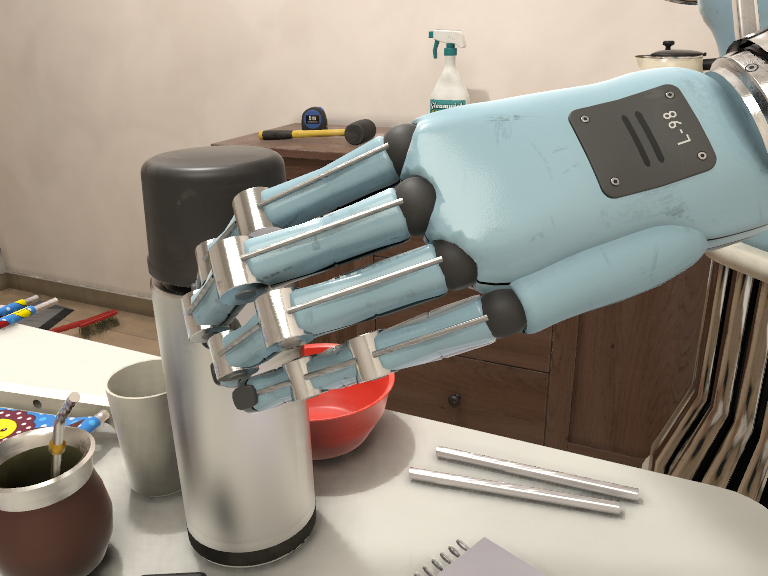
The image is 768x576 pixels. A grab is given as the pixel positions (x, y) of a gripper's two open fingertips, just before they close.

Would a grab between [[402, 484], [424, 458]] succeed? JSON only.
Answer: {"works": false, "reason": "off_balance"}

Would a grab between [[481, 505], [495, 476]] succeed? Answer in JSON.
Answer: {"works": true}

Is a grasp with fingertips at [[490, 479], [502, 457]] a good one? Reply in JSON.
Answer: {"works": true}

